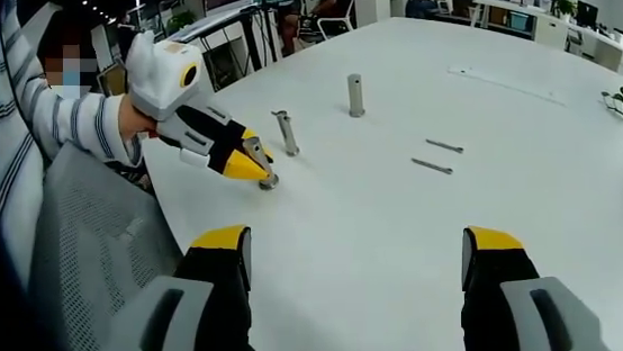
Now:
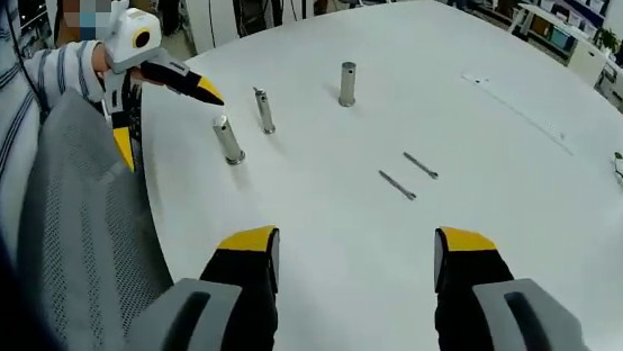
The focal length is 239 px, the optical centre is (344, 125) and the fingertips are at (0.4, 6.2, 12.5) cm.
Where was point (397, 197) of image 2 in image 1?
[436, 175]
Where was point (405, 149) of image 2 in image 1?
[425, 136]
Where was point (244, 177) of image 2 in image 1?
[284, 198]
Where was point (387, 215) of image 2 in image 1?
[434, 192]
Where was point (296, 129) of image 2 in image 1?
[319, 147]
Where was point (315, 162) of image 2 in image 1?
[349, 168]
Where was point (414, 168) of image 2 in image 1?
[440, 149]
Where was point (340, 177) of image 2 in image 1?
[377, 173]
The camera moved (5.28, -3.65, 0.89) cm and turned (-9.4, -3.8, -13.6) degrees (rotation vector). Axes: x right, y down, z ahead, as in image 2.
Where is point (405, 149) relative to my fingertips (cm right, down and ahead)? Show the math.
In image 1: (425, 136)
Lens distortion: small
Corrected for the turn = (425, 136) rotated by (9.4, 3.8, 13.6) degrees = (443, 118)
Parallax in x = 443 - 405 = 38 px
Pixels from centre = 443 - 344 = 99 px
Depth = (focal length × move right - pixels from centre × move ahead) / parallax = (239 × 5.28 - 99 × 0.89) / 38 = (1261.92 - 88.11) / 38 = 1173.81 / 38 = 30.9 cm
Right of the camera = (x - centre x) × depth / focal length = (405 - 344) × 30.9 / 239 = 7.9 cm
Down from the camera = (y - centre y) × depth / focal length = (149 - 125) × 30.9 / 239 = 3.1 cm
From the fingertips = (right, down, depth) - fingertips = (7.9, 3.1, 30.9) - (0.4, 6.2, 12.5) = (7.5, -3.1, 18.4) cm
If I closed now, would that point be between the fingertips? no
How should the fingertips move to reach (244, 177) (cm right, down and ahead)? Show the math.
In image 1: (284, 198)
Lens distortion: too large to triangulate
Estimated depth ≈ 25.5 cm
Right of the camera ≈ -11.6 cm
Down from the camera ≈ 6.0 cm
From the fingertips = (right, down, depth) - fingertips = (-11.6, 6.0, 25.5) - (0.4, 6.2, 12.5) = (-12.0, -0.2, 13.0) cm
If I closed now, would that point be between the fingertips? no
